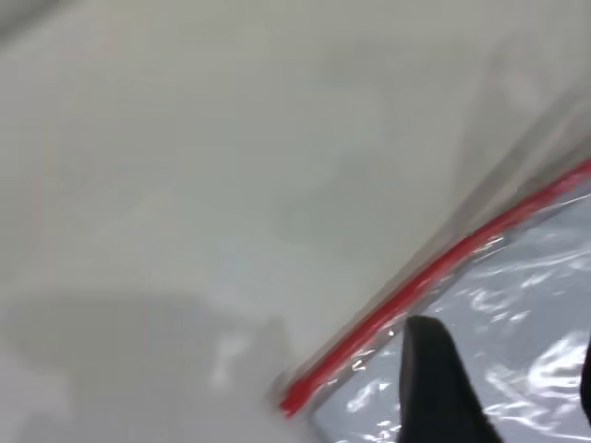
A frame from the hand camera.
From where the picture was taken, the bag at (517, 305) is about 0.33m away.
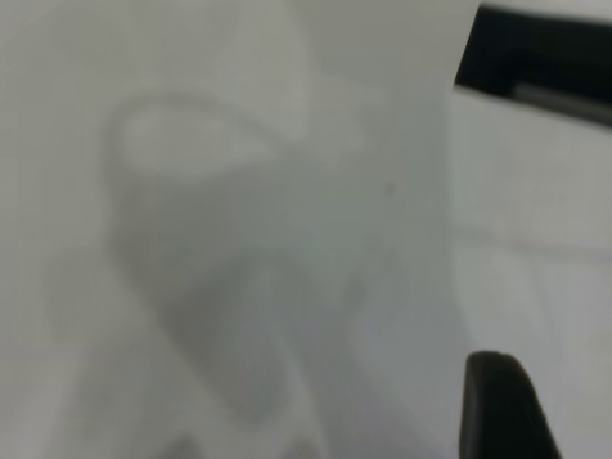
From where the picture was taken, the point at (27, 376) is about 0.22m away.
